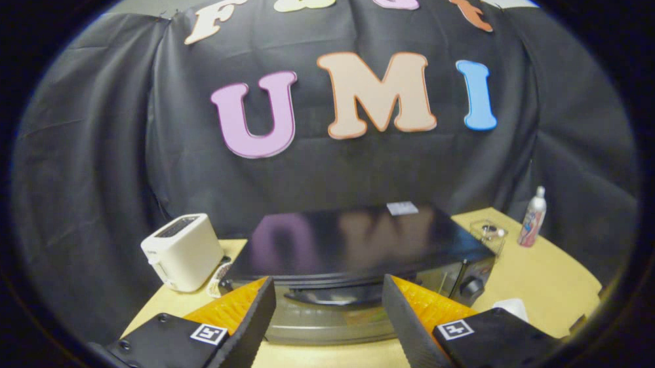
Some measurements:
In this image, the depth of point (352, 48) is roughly 55 cm.
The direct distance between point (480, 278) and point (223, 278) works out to 30 cm.
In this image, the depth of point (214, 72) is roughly 58 cm.
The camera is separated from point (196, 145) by 64 cm.
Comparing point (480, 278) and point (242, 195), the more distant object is point (242, 195).
